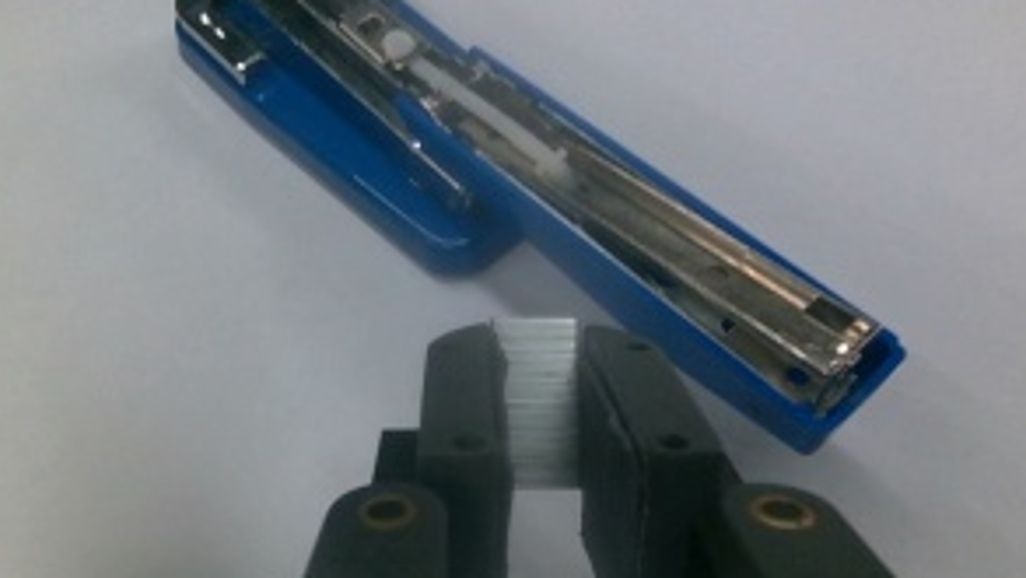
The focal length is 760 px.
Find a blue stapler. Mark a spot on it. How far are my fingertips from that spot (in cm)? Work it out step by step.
Where the fingertips would meet: at (528, 386), depth ≈ 11.2 cm
Blue stapler: at (467, 162), depth ≈ 16.4 cm
Forward = object depth - fingertip depth = 16.4 - 11.2 = 5.2 cm
Right of the fingertips ≈ -0.9 cm
Down from the fingertips ≈ -4.5 cm
Straight-line distance = √(forward² + right² + down²) = √(5.2² + (-0.9)² + (-4.5)²) = 6.9 cm
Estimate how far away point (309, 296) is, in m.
0.184
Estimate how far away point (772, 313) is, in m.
0.129
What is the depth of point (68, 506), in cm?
16.3
